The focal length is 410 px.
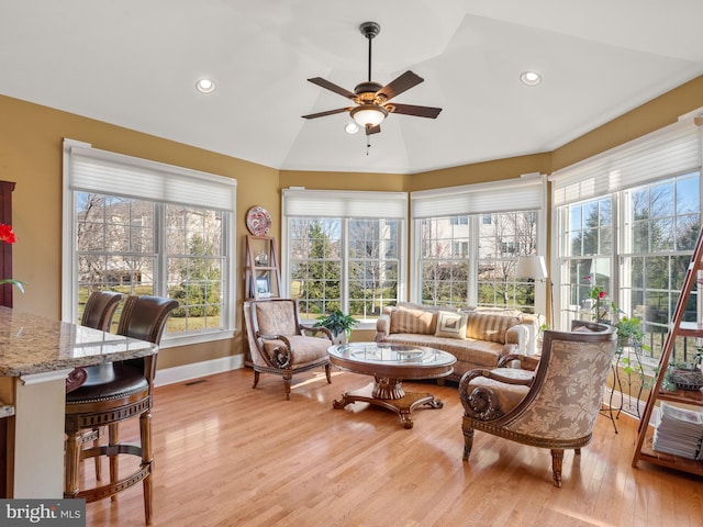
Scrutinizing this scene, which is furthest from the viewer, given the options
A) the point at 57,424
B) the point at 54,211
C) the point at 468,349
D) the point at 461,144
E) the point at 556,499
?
the point at 461,144

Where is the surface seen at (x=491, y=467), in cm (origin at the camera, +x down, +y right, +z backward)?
(138, 95, -280)

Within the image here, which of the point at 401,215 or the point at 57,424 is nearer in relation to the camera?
the point at 57,424

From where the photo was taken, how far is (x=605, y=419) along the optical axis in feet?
12.3

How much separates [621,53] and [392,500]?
3775 millimetres

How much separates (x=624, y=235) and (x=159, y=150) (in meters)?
4.95

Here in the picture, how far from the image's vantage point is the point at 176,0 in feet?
10.8

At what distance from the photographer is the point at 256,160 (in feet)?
18.7

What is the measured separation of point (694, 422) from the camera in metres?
2.74

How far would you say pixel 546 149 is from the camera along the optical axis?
16.6ft

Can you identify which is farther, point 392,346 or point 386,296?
point 386,296

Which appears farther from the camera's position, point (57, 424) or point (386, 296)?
point (386, 296)

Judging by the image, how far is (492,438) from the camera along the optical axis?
328cm

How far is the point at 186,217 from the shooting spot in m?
5.03

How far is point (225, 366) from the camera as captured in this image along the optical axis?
209 inches

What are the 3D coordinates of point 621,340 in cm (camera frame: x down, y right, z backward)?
(64, 222, -341)

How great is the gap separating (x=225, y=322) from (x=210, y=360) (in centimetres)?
52

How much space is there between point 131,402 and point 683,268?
4.10m

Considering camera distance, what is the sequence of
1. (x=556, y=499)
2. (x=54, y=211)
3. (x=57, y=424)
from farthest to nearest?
1. (x=54, y=211)
2. (x=556, y=499)
3. (x=57, y=424)

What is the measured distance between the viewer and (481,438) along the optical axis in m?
3.29

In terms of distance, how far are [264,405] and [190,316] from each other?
169 centimetres

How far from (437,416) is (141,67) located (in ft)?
13.8

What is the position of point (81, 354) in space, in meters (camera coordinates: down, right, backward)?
(0.31, -0.91, -1.39)
